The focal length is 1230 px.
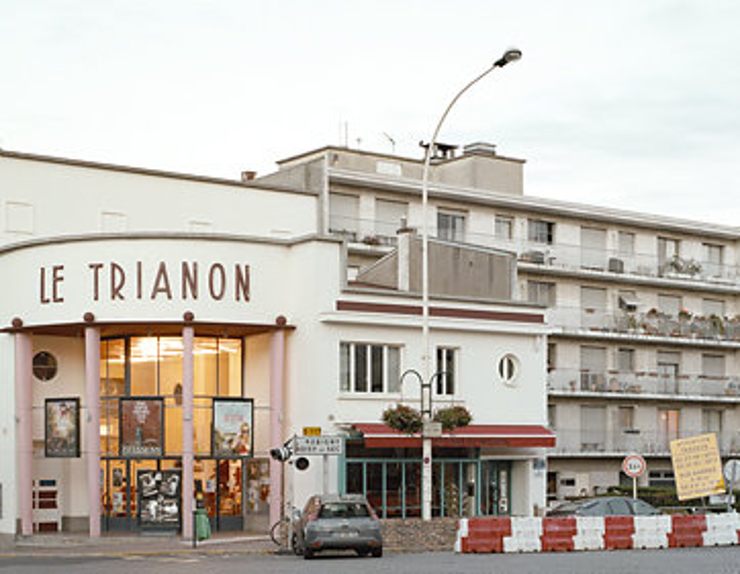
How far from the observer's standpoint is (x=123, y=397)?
36.4 m

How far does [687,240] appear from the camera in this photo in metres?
61.8

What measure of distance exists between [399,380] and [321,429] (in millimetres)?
3514

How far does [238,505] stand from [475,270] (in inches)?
535

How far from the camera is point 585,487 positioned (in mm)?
53946

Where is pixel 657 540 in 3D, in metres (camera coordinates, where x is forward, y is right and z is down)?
(30.44, 6.89, 6.18)

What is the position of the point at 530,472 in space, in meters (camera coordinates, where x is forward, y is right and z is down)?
(42.37, 5.38, 6.37)

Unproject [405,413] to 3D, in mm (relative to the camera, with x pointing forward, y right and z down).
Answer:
(35310, 969, 3651)

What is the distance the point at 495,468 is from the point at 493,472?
0.55 ft

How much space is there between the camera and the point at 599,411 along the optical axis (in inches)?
2174

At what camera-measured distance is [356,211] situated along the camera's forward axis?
50.6m

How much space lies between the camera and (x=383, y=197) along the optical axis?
51.5 metres

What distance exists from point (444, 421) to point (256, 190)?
1264 centimetres

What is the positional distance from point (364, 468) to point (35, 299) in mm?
11385

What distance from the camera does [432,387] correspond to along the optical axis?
35848 millimetres

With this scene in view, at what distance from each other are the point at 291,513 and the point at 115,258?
8.96 metres

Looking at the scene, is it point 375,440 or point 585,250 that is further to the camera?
point 585,250

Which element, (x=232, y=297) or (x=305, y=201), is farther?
(x=305, y=201)

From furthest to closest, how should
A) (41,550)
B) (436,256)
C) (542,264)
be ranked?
(542,264)
(436,256)
(41,550)

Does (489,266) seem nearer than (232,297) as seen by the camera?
No

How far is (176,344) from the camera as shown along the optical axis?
37.0 meters

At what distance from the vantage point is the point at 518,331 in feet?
138

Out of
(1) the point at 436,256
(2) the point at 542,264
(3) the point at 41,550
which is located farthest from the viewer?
(2) the point at 542,264
